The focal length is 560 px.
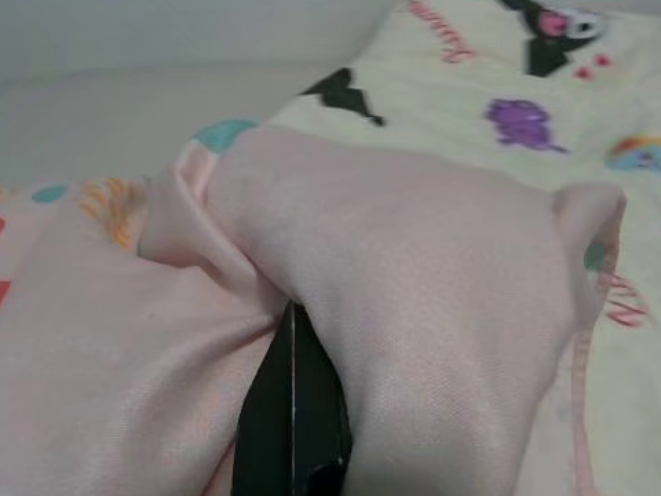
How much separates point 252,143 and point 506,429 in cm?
9.0

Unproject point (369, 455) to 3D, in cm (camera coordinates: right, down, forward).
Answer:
(0.5, 2.5, 7.1)

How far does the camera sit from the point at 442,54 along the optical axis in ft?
2.65

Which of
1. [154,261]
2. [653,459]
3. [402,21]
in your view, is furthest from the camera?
[402,21]

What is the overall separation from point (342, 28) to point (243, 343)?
0.88 m

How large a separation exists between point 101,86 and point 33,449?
0.89 meters

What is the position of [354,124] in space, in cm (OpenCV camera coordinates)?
(2.8, -15.8, 70.1)

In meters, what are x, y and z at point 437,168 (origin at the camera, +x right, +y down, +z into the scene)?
(0.021, -0.016, 0.114)

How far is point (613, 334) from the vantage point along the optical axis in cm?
46.9

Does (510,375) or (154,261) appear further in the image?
(154,261)

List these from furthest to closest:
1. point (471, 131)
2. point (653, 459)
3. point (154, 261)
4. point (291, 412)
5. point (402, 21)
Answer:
1. point (402, 21)
2. point (471, 131)
3. point (653, 459)
4. point (154, 261)
5. point (291, 412)

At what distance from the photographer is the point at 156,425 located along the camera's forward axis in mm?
89

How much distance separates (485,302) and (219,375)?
0.154ft

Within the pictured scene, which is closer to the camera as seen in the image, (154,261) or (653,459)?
(154,261)

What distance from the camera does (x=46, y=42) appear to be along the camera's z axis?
873 mm

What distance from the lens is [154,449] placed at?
0.287ft

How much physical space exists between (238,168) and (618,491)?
1.218ft

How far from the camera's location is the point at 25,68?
90.1 cm

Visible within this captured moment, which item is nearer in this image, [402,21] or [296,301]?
[296,301]

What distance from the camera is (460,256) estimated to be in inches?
3.46

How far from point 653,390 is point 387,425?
44.1 centimetres

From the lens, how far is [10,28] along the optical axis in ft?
2.79

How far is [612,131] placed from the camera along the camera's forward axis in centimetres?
71.9
